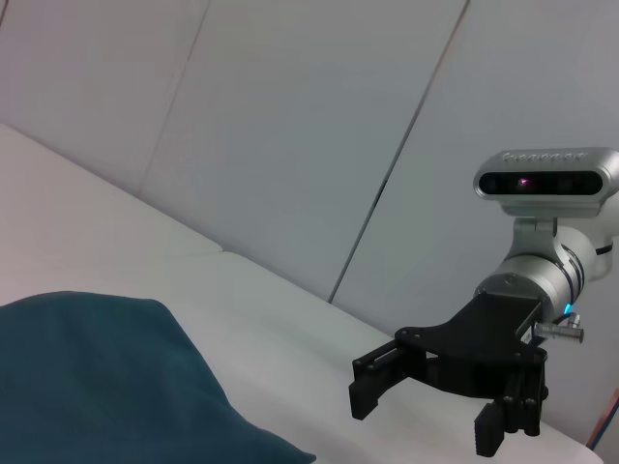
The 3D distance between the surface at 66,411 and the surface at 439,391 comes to 477mm.
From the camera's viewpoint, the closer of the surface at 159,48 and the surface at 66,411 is the surface at 66,411.
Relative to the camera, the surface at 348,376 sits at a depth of 657mm.
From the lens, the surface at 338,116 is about 907mm away.
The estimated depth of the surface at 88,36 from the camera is 1047mm.
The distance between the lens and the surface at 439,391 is 733mm.
